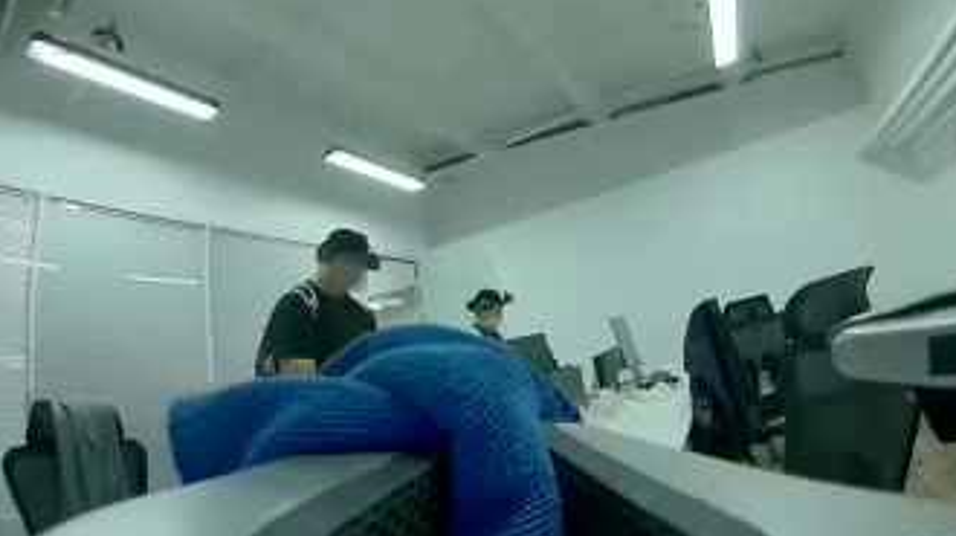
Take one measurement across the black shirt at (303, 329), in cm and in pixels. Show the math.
Physical size ≈ 36.6 cm
Edge pixels: (273, 351), (346, 299)
Size in the image = sqrt((346 - 273)^2 + (351 - 299)^2) = 90 px
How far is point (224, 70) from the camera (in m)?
3.183
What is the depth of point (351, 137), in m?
4.577
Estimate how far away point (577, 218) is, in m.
4.618
